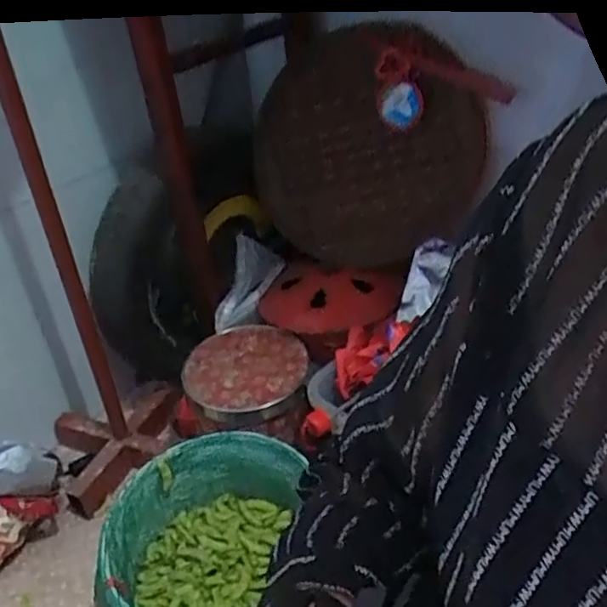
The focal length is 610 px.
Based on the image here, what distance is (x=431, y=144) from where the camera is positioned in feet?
4.04

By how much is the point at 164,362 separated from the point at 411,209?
28.56 inches

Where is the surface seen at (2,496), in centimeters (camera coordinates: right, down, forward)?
(-56.2, 36.2, 114.5)

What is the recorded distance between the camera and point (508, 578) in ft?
0.72

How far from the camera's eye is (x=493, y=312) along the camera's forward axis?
0.25 metres

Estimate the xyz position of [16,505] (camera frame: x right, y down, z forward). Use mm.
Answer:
(-548, 386, 1169)

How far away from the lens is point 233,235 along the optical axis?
141.6cm

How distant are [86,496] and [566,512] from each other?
48.13 inches

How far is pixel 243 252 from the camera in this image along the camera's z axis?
54.63 inches

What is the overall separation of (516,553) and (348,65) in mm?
1207

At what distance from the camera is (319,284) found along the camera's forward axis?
132.7 centimetres

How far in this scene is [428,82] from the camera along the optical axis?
1202mm

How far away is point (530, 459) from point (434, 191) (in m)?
1.10

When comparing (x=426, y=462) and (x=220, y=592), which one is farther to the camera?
(x=220, y=592)

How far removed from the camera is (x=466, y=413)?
256 millimetres

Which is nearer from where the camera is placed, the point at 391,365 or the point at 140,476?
the point at 391,365

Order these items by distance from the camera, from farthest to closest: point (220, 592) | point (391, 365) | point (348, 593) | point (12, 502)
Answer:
1. point (12, 502)
2. point (220, 592)
3. point (391, 365)
4. point (348, 593)

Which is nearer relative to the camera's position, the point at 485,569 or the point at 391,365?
the point at 485,569

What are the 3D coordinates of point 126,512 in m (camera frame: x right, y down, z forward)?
(-0.254, 0.299, 0.876)

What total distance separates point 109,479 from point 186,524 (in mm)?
398

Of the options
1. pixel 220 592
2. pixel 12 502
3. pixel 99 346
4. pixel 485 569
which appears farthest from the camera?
pixel 99 346

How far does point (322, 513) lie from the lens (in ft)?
1.04

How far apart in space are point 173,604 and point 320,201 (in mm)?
859
